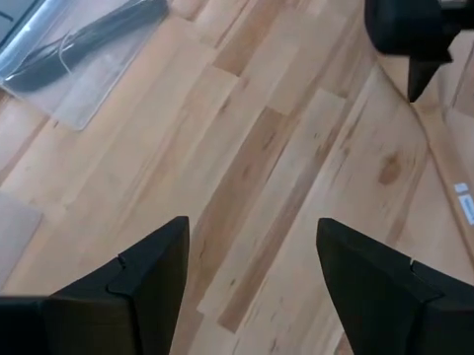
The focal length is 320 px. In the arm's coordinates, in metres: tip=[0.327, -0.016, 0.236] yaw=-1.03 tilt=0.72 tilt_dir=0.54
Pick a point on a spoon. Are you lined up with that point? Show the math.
Spoon: pixel (457, 192)
Going straight down, the gripper lands at: (235, 280)
Gap right in the image: about 0.229 m
Gap up in the image: about 0.083 m
Image right, in the arm's axes = (cos(yaw), sin(yaw)) = (cos(-1.03), sin(-1.03)) = (0.515, -0.857)
Image up, in the arm's axes = (-sin(yaw), cos(yaw)) = (0.857, 0.515)
Move = gap right * image right + gap up * image up = 0.229 * (0.515, -0.857) + 0.083 * (0.857, 0.515) = (0.189, -0.154) m
New position = tip + move = (0.327, -0.016) + (0.189, -0.154) = (0.516, -0.170) m
Length of the move = sqrt(0.189^2 + (-0.154)^2) = 0.244 m
Lined up (within 0.02 m)? 0.244 >= 0.02, so no
